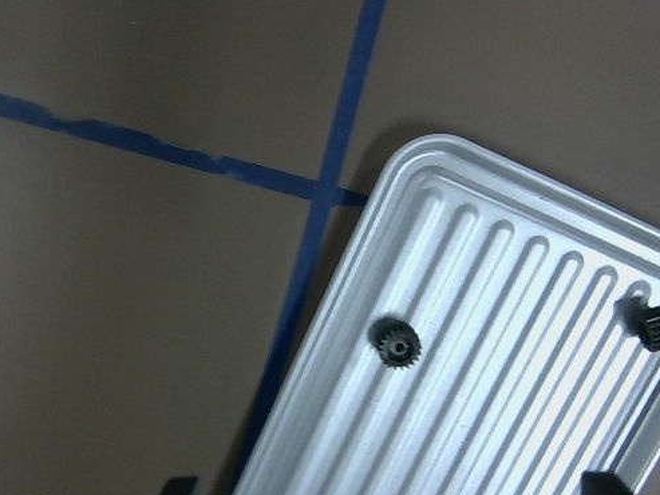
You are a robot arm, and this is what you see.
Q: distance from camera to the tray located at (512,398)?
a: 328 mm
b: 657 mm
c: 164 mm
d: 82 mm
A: a
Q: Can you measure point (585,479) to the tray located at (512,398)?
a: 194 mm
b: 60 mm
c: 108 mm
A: a
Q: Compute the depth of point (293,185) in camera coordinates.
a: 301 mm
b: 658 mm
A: a
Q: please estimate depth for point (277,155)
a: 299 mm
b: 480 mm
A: a
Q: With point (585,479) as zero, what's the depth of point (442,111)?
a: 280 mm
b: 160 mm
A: b
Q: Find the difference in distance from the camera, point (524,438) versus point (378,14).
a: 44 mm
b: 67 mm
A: a
